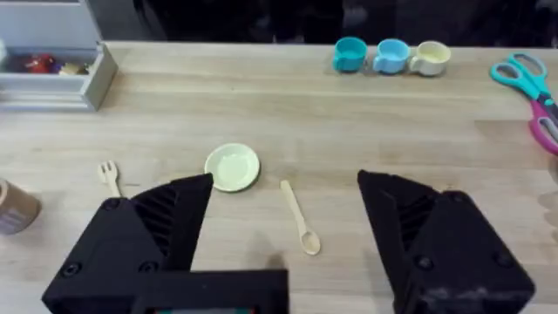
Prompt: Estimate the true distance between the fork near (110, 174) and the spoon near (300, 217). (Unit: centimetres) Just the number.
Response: 28.7

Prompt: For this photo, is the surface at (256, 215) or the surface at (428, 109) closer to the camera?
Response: surface at (256, 215)

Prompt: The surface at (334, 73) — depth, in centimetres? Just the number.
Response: 57.9

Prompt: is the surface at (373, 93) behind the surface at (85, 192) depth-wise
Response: yes

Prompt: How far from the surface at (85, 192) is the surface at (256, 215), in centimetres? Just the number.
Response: 25.1

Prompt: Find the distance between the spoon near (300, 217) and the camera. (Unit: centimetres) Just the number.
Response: 43.0

